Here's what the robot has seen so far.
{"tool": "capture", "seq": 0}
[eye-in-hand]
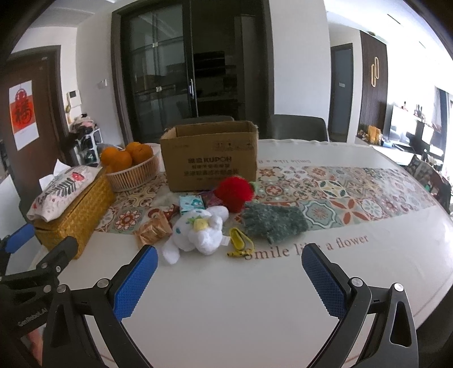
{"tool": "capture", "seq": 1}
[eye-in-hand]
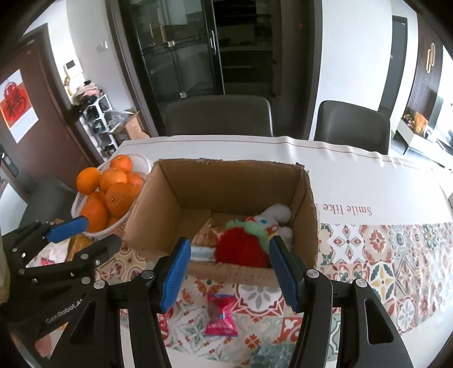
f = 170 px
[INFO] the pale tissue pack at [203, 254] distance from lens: 9in
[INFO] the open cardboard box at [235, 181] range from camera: 11in
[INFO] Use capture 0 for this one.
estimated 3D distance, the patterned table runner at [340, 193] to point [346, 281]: 18in
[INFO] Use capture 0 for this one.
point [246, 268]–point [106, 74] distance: 82in
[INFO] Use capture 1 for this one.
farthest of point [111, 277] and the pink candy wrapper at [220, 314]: point [111, 277]
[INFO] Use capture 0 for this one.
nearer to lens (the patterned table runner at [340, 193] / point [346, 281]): point [346, 281]
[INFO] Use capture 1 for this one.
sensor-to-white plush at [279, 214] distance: 11in
